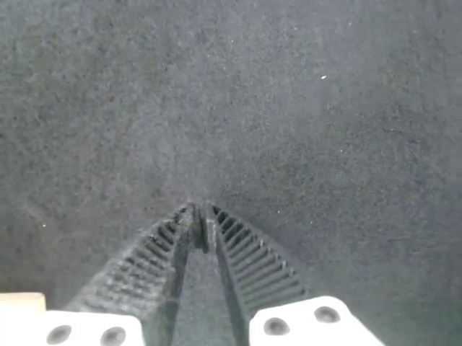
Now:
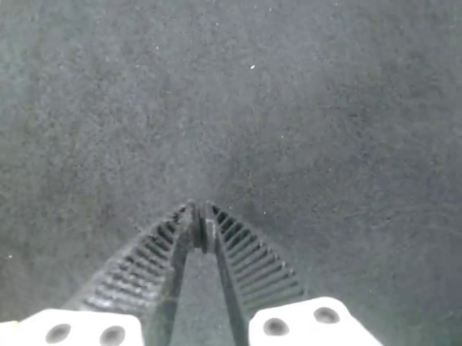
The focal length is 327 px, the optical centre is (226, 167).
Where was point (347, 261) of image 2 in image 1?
[381, 282]
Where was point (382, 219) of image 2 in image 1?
[422, 246]
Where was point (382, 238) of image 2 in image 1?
[418, 265]
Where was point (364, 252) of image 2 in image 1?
[399, 276]
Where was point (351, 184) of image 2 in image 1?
[398, 207]
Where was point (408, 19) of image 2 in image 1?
out of view
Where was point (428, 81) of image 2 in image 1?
out of view
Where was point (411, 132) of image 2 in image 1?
out of view
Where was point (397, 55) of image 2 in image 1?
out of view
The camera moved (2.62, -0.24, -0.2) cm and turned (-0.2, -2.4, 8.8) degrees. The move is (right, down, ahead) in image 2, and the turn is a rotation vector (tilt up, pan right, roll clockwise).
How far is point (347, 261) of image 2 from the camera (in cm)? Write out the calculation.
In image 1: (381, 282)
Lens distortion: small
Corrected for the turn = (381, 282) rotated by (0.2, 2.4, -8.8) degrees = (414, 257)
Shift in x = 414 − 347 = 67 px
Pixels from centre = 414 − 226 = 188 px
Depth = (focal length × move right − pixels from centre × move ahead) / shift = (327 × 2.62 − 188 × (-0.2)) / 67 = (856.74 − (-37.6)) / 67 = 894.34 / 67 = 13.3 cm
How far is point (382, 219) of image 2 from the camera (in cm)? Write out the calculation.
In image 1: (422, 246)
Lens distortion: small
Corrected for the turn = (422, 246) rotated by (0.2, 2.4, -8.8) degrees = (451, 214)
Shift in x = 451 − 382 = 69 px
Pixels from centre = 451 − 226 = 225 px
Depth = (focal length × move right − pixels from centre × move ahead) / shift = (327 × 2.62 − 225 × (-0.2)) / 69 = (856.74 − (-45)) / 69 = 901.74 / 69 = 13.1 cm
